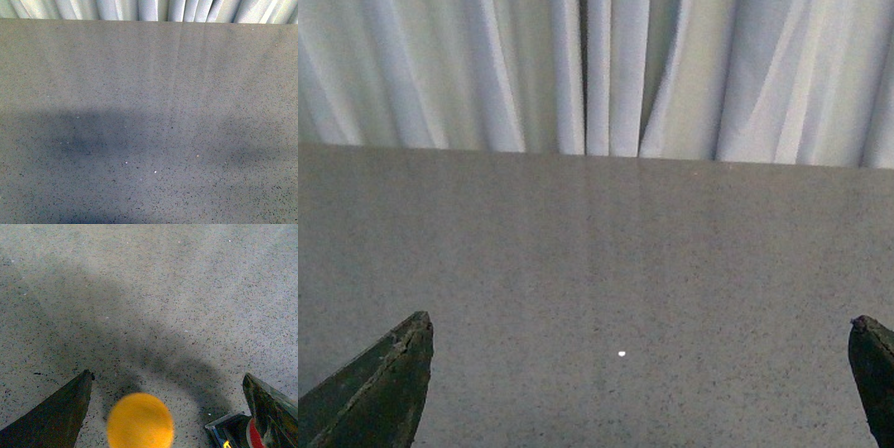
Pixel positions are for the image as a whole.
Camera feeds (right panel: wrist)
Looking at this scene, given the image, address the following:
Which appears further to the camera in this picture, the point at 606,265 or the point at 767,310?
the point at 606,265

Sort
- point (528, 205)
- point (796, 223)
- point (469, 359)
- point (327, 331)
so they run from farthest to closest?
point (528, 205)
point (796, 223)
point (327, 331)
point (469, 359)

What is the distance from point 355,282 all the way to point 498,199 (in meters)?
0.190

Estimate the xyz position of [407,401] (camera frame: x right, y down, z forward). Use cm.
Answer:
(-3.3, 3.1, 8.7)

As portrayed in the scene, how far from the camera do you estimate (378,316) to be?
0.447m

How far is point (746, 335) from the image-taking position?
0.412 m

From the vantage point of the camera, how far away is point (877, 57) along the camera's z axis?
578mm

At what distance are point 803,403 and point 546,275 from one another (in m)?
0.248

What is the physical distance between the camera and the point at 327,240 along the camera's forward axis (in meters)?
0.549

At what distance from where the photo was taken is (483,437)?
0.345 m

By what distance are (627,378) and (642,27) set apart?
0.392 m

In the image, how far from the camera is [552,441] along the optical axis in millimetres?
341

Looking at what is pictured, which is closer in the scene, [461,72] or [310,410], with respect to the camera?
[310,410]

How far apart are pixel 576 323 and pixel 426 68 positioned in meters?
0.447

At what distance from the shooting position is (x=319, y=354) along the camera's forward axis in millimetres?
413

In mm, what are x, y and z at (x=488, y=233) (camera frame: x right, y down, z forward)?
(-118, 10, 552)

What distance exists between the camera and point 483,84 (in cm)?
67.4
